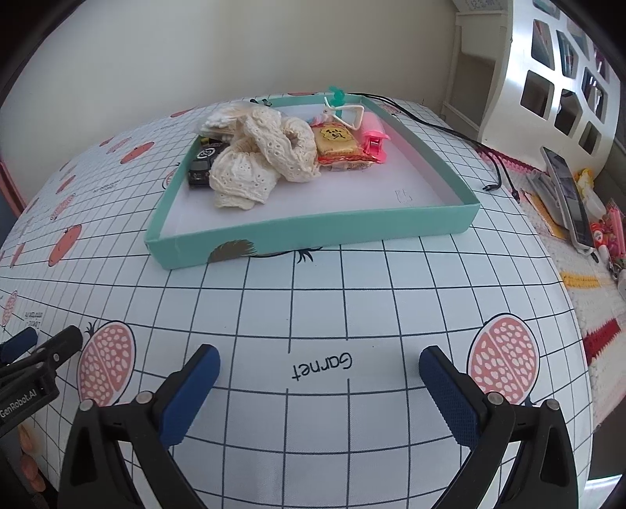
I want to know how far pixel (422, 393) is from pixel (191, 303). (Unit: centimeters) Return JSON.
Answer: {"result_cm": 14.0}
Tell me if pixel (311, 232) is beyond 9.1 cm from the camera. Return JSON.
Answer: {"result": true}
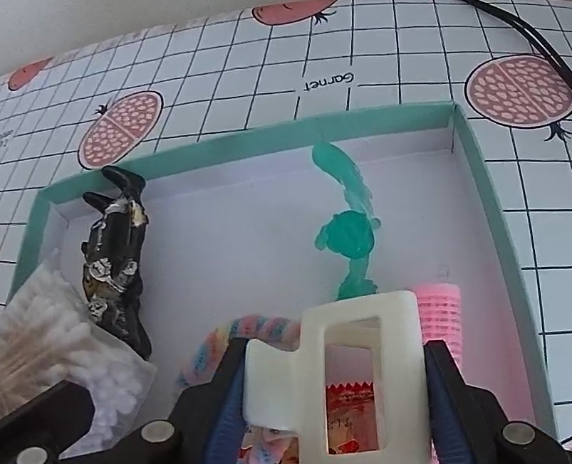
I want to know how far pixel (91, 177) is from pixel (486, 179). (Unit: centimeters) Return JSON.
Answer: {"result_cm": 19.5}
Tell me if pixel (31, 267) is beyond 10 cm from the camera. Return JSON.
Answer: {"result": true}
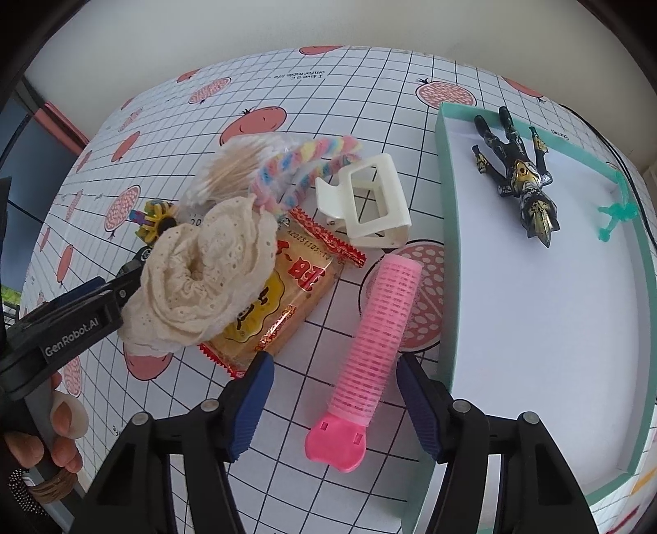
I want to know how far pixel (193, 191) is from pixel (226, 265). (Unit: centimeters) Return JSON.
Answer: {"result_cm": 10.1}
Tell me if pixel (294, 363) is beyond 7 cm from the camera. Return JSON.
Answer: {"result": true}
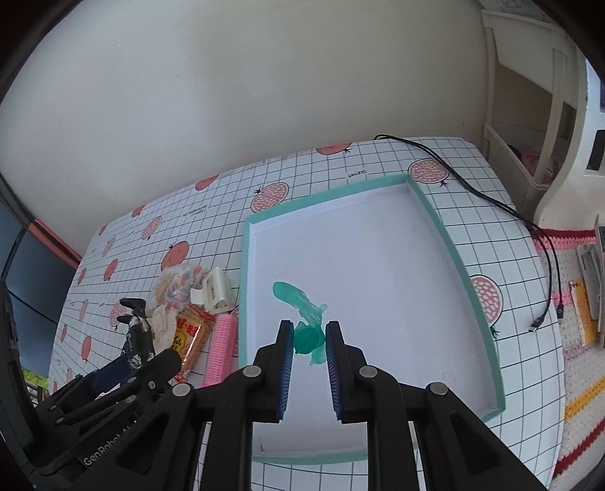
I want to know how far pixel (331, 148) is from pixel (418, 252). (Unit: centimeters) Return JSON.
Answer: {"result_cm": 26.8}
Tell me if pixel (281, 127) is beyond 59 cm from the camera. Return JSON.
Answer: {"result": false}
